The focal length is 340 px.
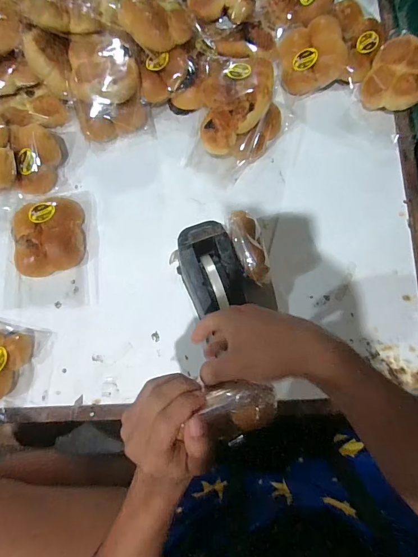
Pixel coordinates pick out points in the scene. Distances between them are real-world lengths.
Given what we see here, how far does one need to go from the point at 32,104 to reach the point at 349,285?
60.7 cm

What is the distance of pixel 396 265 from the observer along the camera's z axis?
0.553m

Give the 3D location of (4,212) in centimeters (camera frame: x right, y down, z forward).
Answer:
(-33.2, -10.7, 55.0)

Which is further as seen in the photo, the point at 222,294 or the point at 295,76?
the point at 295,76

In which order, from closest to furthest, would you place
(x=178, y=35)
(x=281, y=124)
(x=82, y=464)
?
(x=82, y=464), (x=178, y=35), (x=281, y=124)

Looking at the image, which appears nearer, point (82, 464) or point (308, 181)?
point (82, 464)

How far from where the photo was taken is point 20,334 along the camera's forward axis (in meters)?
0.517

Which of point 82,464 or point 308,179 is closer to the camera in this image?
point 82,464

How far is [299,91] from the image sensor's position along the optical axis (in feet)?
1.914

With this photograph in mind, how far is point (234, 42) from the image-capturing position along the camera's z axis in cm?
57.7

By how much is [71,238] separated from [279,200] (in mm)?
348

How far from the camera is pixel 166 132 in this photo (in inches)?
23.40

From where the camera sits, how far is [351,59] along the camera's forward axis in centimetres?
57.3

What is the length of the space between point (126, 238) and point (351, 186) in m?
0.391

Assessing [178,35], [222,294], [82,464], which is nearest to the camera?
[222,294]

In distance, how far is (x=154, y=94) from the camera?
0.564m

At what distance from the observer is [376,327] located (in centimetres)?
53.1

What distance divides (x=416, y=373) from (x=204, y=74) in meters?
0.586

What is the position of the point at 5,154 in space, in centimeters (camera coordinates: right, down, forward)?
(-30.9, -18.9, 51.7)

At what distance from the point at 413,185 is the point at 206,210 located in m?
0.343

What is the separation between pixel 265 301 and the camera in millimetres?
540

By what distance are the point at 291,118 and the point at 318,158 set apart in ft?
0.271

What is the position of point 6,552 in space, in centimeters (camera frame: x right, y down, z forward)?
(-20.7, 27.9, 34.6)
